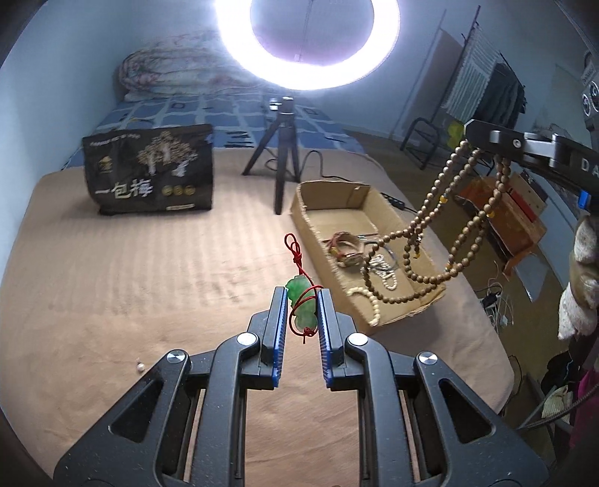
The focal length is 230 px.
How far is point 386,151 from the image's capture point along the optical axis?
173.5 cm

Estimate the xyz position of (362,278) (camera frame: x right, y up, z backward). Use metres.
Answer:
(0.098, -0.066, -0.351)

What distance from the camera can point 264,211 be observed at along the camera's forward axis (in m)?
0.409

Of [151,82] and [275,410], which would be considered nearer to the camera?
[275,410]

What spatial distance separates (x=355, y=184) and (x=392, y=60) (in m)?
1.771

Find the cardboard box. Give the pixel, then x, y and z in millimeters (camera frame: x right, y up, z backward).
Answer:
(338, 200), at (75, 70, -442)

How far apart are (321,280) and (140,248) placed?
280mm

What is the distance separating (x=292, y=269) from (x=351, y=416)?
22.4cm

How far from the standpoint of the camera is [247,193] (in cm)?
43.1

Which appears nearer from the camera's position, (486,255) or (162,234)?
(162,234)

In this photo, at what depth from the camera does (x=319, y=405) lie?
0.214 m

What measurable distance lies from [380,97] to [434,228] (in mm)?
1280

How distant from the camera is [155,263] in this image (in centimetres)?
28.2

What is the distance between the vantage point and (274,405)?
0.205 m

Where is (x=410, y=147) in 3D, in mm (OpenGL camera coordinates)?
(1094, 885, -1987)

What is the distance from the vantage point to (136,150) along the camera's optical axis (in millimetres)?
268

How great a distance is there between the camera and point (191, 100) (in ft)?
2.528

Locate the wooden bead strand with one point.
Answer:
(455,273)

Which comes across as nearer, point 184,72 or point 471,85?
point 184,72

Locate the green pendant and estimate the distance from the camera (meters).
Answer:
[302, 304], 0.117 meters
